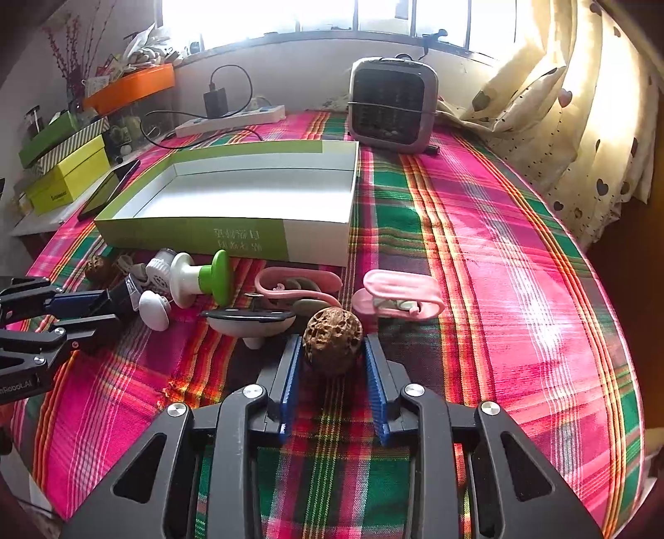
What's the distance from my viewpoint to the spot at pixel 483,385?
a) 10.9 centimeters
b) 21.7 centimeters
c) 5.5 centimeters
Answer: a) 10.9 centimeters
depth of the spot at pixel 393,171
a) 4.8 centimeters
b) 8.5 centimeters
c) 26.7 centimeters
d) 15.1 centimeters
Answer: c) 26.7 centimeters
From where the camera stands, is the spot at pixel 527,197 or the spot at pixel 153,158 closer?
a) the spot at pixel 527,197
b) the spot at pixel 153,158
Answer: a) the spot at pixel 527,197
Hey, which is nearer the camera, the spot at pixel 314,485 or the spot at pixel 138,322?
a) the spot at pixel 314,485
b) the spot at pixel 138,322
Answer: a) the spot at pixel 314,485
